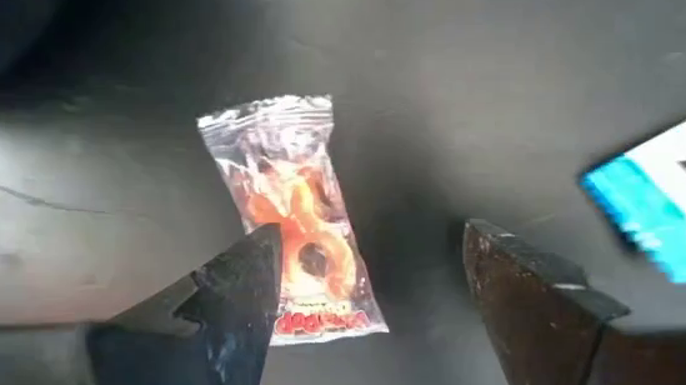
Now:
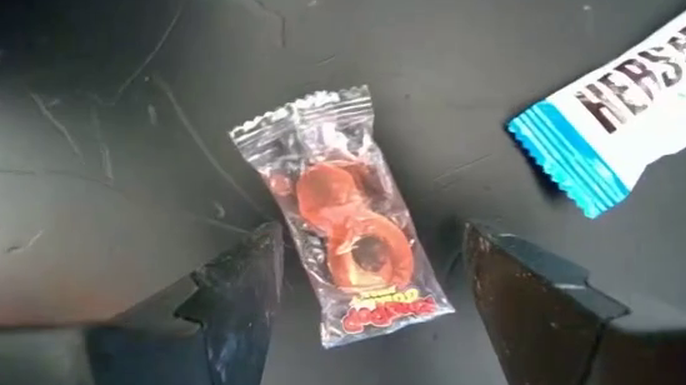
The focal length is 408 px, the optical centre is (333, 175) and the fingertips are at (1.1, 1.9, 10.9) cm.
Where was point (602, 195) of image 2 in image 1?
out of view
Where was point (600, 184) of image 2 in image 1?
[685, 245]
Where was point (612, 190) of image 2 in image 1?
out of view
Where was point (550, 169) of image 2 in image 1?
[628, 226]
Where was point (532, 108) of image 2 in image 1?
[610, 163]
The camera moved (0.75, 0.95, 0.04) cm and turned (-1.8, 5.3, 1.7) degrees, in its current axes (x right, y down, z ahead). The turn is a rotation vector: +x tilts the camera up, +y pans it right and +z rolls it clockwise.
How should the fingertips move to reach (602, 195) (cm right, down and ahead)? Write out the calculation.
Match in image 1: out of view, so can't triangulate
Depth ≈ 10.6 cm
Right of the camera = (x - centre x) × depth / focal length = (602 - 333) × 10.6 / 408 = 7.0 cm
Down from the camera = (y - centre y) × depth / focal length = (195 - 175) × 10.6 / 408 = 0.5 cm
Offset = (right, down, depth) - fingertips = (7.0, 0.5, 10.6) - (1.1, 1.9, 10.9) = (5.9, -1.4, -0.3) cm
Between the fingers? no
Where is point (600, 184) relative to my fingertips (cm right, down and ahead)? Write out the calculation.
Match in image 1: (685, 245)
Lens distortion: small
Without the rotation = (685, 245) rotated by (1.8, -5.3, -1.7) degrees = (624, 218)
Shift in y = 218 - 184 = 34 px
Pixels from centre = 218 - 175 = 43 px
Depth = (focal length × move down - pixels from centre × move ahead) / shift = (408 × 0.95 - 43 × 0.04) / 34 = (387.6 - 1.72) / 34 = 385.88 / 34 = 11.3 cm
Right of the camera = (x - centre x) × depth / focal length = (600 - 333) × 11.3 / 408 = 7.4 cm
Down from the camera = (y - centre y) × depth / focal length = (184 - 175) × 11.3 / 408 = 0.2 cm
Offset = (right, down, depth) - fingertips = (7.4, 0.2, 11.3) - (1.1, 1.9, 10.9) = (6.3, -1.7, 0.4) cm
Between the fingers? no
